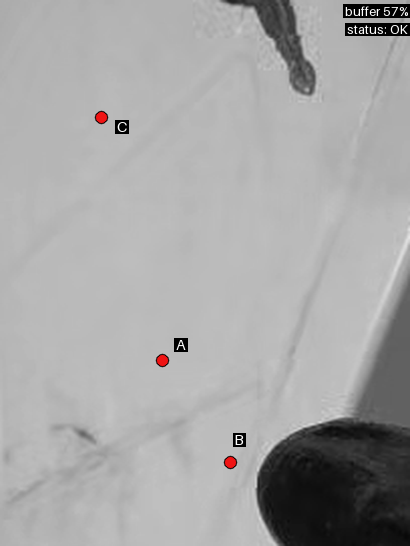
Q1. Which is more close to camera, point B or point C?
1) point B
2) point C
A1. 1

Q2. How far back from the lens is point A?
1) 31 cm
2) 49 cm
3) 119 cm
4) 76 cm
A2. 1

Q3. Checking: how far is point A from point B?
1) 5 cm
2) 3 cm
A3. 1

